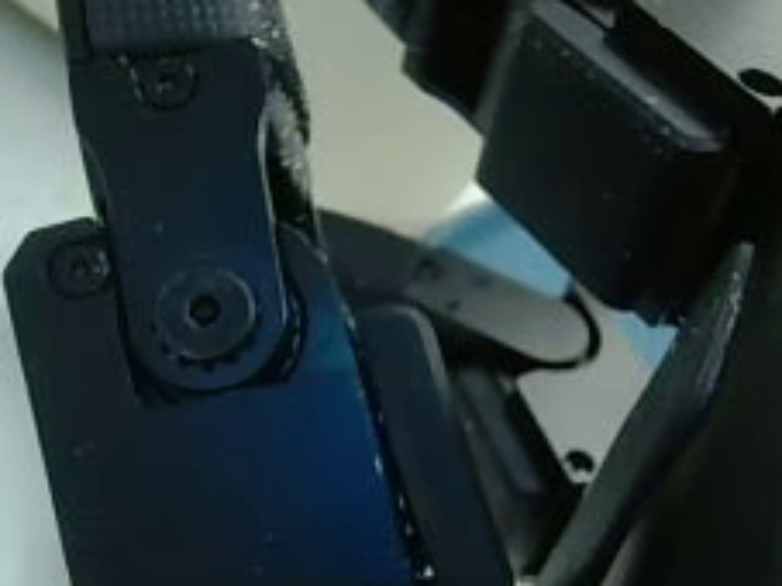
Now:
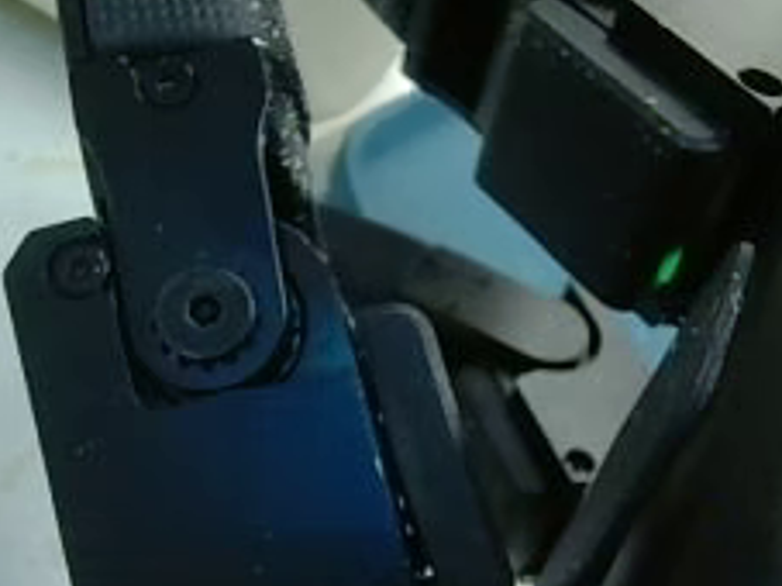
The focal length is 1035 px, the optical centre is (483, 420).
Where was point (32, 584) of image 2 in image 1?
hidden
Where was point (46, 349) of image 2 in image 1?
on the gripper
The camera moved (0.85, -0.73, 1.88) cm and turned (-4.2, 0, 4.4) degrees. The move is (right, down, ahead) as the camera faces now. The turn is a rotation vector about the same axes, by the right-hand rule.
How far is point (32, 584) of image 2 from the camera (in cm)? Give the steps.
Match in image 1: hidden, so can't triangulate
Depth ≈ 11.6 cm
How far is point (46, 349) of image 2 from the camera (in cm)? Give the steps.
Match in image 1: it moves with the camera, so can't triangulate
Depth ≈ 7.3 cm
